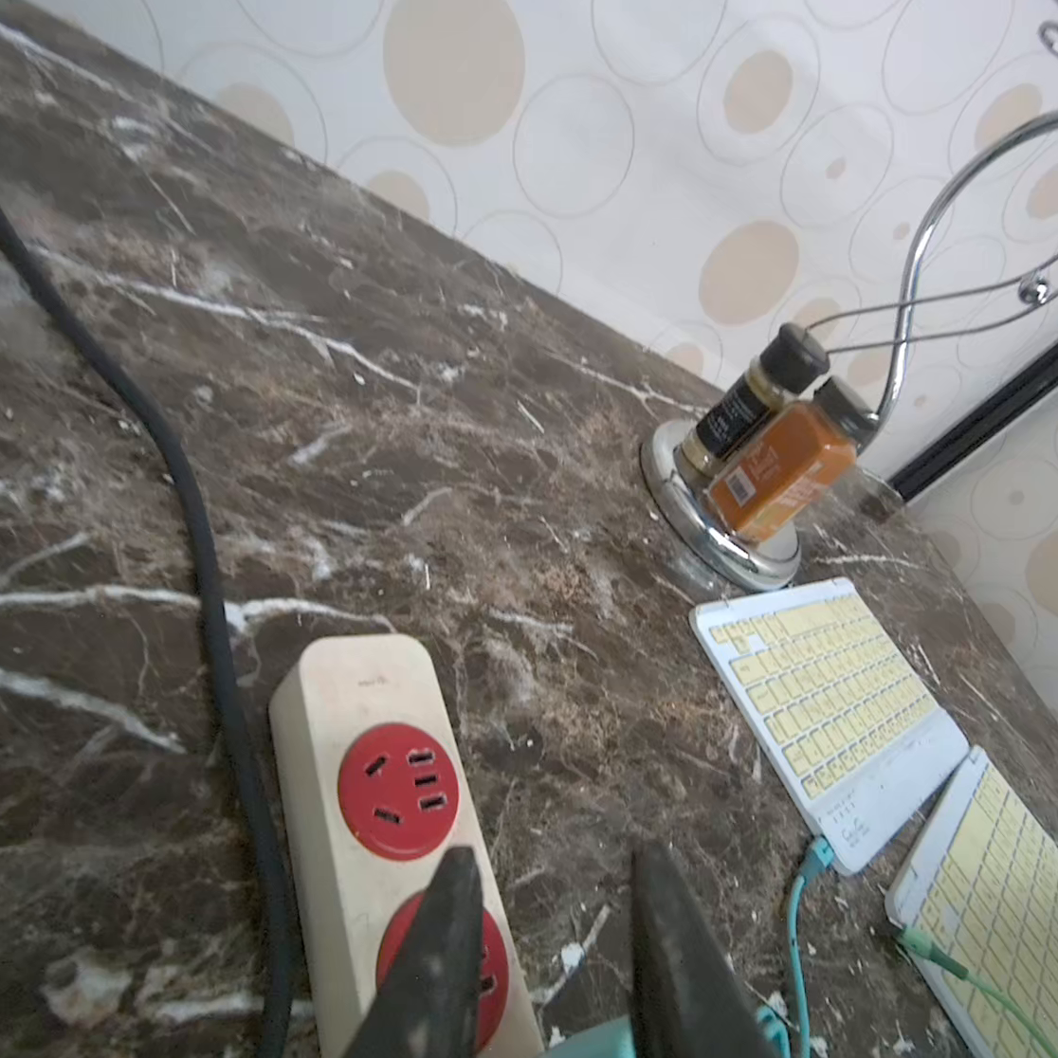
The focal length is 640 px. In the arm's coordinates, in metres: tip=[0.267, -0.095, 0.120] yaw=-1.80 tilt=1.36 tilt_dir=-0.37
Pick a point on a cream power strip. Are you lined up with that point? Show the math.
Cream power strip: at (379, 801)
Going straight down, the gripper lands at: (295, 1045)
Offset right in the image: about 0.000 m
Offset up in the image: about 0.046 m
Image right, in the arm's axes = (cos(yaw), sin(yaw)) = (cos(-1.80), sin(-1.80)) = (-0.227, -0.974)
Image up, in the arm's axes = (-sin(yaw), cos(yaw)) = (0.974, -0.227)
Move = offset right * image right + offset up * image up = 0.000 * (-0.227, -0.974) + 0.046 * (0.974, -0.227) = (0.045, -0.010) m
New position = tip + move = (0.267, -0.095) + (0.045, -0.010) = (0.312, -0.105) m
Distance to move = sqrt(0.045^2 + (-0.010)^2) = 0.046 m
Lined up (within 0.02 m)? 0.046 >= 0.02, so no
